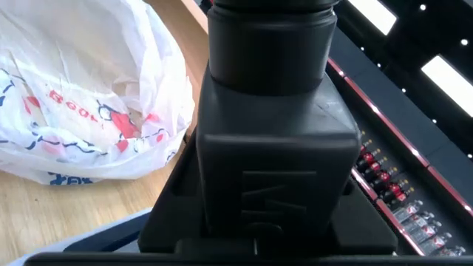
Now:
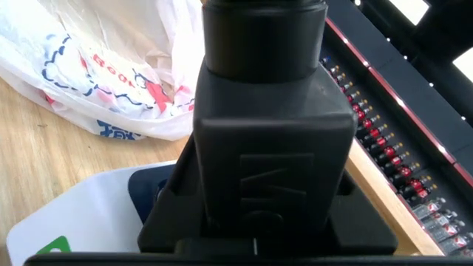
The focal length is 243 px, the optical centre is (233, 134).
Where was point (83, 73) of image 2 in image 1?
[26, 123]
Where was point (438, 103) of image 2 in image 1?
[410, 109]
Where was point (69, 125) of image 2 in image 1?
[12, 179]
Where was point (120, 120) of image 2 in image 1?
[71, 170]
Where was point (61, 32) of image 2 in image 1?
[3, 79]
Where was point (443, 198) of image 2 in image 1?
[420, 200]
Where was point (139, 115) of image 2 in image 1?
[92, 163]
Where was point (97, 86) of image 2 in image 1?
[41, 138]
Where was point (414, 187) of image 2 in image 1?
[393, 191]
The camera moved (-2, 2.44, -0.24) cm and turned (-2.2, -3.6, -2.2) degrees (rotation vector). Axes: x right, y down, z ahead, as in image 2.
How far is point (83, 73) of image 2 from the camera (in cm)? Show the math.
Same point in image 1: (26, 123)
Lens distortion: small
Corrected for the turn = (26, 123) rotated by (2.2, 3.6, 2.2) degrees = (51, 107)
Disparity in y = 107 - 73 = 34 px
Pixels from centre = 107 - 134 = -27 px
Depth = (focal length * move down - pixels from centre * move ahead) / disparity = (243 * 2.44 - (-27) * (-0.24)) / 34 = (592.92 - 6.48) / 34 = 586.44 / 34 = 17.2 cm
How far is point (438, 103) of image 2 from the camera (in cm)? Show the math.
Same point in image 1: (410, 109)
Lens distortion: small
Corrected for the turn = (410, 109) rotated by (2.2, 3.6, 2.2) degrees = (436, 106)
Disparity in y = 106 - 103 = 3 px, too small to triangulate
Depth by eye ~ 204.5 cm
